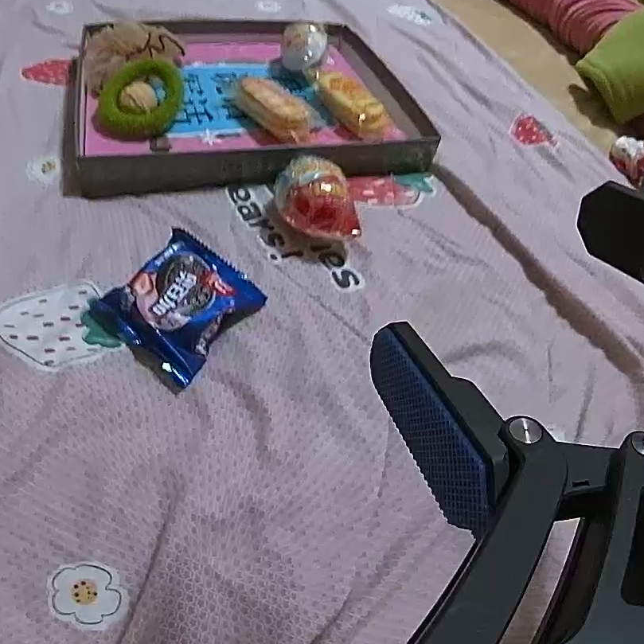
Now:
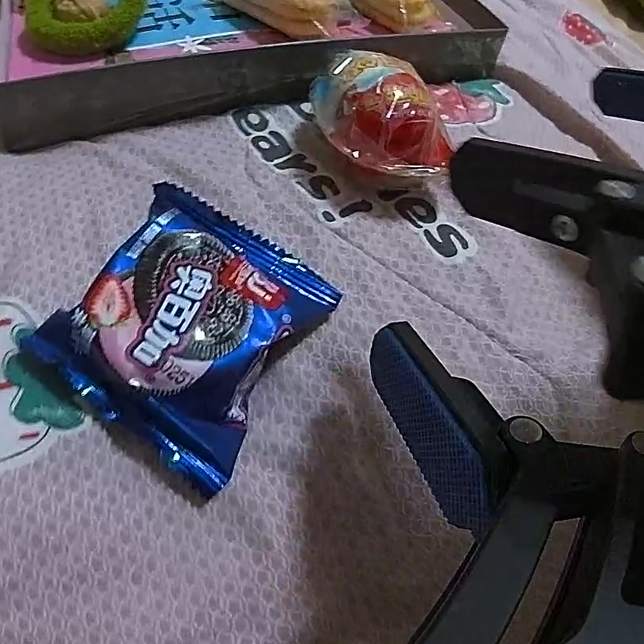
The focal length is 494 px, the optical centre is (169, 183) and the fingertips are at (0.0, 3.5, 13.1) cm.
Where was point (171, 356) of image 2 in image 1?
[170, 312]
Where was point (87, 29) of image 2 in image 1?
[140, 121]
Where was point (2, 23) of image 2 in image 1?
[81, 105]
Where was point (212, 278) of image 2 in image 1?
[197, 278]
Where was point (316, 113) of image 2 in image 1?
[276, 195]
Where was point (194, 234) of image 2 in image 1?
[191, 256]
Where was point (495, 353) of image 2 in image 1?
[357, 343]
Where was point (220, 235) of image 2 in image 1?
[205, 258]
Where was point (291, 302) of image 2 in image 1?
[237, 296]
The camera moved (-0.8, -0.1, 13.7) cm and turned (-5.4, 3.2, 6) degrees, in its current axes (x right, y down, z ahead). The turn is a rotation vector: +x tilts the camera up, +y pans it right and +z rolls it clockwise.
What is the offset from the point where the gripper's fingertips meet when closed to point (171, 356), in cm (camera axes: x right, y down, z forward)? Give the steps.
In image 1: (170, 312)
Lens distortion: small
With the camera's turn undone = (170, 312) rotated by (5.4, -3.2, -6) degrees = (153, 264)
Disparity in y = 264 - 356 = -92 px
Pixels from centre = 264 - 183 = 81 px
Depth = (focal length · move down - pixels from centre · move ahead) / disparity = (494 · (-0.1) - 81 · 13.7) / (-92) = (-49.4 - 1109.7) / (-92) = -1159.1 / (-92) = 12.6 cm
Right of the camera ≈ 0.1 cm
Down from the camera ≈ 4.6 cm
Offset = (right, down, depth) - fingertips = (0.1, 4.6, 12.6) - (0.0, 3.5, 13.1) = (0.1, 1.1, -0.5) cm
Between the fingers? yes
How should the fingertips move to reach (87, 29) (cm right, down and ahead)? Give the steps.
In image 1: (140, 121)
Lens distortion: too large to triangulate
Estimated depth ≈ 25.6 cm
Right of the camera ≈ -4.5 cm
Down from the camera ≈ -8.3 cm
Offset = (right, down, depth) - fingertips = (-4.5, -8.3, 25.6) - (0.0, 3.5, 13.1) = (-4.5, -11.8, 12.5) cm
Between the fingers? no
